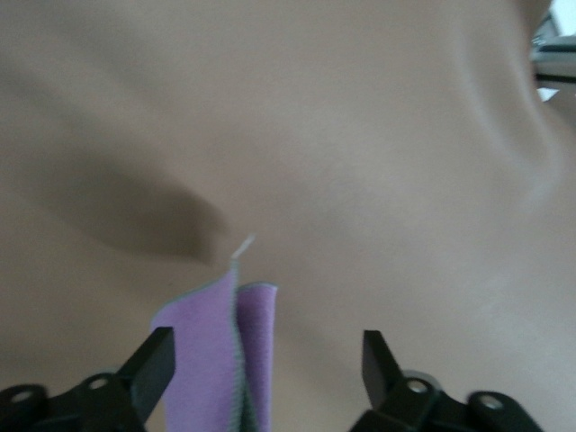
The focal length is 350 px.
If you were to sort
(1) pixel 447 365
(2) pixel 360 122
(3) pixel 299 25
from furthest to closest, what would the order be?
(1) pixel 447 365
(2) pixel 360 122
(3) pixel 299 25

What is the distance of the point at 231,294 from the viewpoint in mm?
210

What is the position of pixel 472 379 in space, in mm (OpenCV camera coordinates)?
(321, 283, 613)

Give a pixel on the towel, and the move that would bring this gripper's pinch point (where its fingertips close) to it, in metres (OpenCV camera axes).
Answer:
[211,360], offset (-0.034, 0.017, 0.032)

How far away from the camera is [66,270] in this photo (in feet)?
1.209

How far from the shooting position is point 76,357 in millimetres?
418

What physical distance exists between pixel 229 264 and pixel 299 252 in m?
0.083

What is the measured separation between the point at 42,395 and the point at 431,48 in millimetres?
398

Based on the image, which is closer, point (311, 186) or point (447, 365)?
point (311, 186)

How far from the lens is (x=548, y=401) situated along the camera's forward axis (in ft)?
2.314

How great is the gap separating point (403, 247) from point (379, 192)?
0.298ft

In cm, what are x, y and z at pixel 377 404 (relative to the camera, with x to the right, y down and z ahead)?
(3.2, 6.9, 12.9)

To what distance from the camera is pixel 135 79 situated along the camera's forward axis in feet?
1.006

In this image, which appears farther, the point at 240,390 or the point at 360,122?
the point at 360,122

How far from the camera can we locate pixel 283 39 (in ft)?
1.044

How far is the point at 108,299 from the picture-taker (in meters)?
0.394

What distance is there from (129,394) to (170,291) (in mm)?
309

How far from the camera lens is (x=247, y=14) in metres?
0.304
